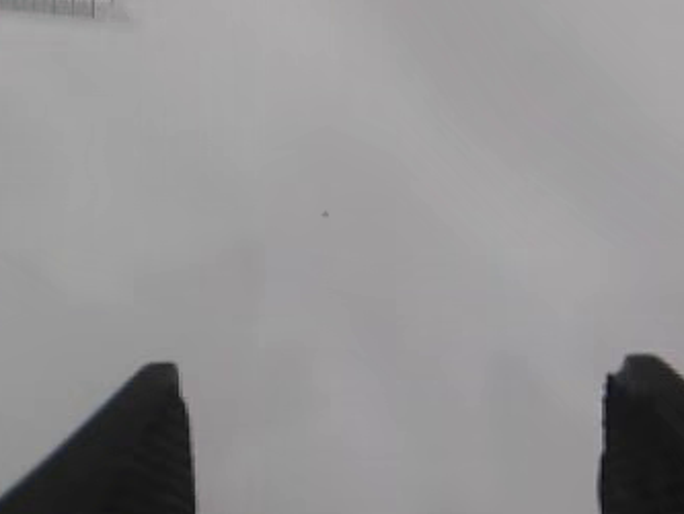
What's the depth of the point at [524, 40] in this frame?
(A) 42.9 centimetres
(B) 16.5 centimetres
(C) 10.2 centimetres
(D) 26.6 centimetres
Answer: (D)
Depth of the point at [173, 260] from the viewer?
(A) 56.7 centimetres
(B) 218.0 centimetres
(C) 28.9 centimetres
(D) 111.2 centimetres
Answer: (C)
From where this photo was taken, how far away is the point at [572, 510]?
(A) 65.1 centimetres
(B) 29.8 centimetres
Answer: (B)
